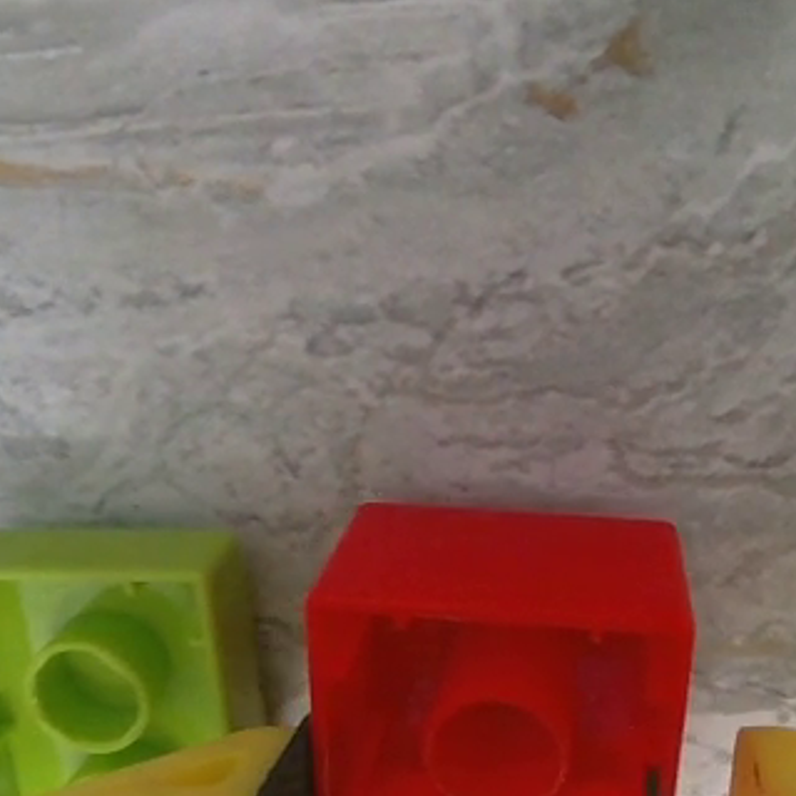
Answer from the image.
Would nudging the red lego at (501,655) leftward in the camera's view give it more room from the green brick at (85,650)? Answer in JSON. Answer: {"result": "no"}
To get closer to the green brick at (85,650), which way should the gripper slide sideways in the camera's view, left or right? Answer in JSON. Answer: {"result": "left"}
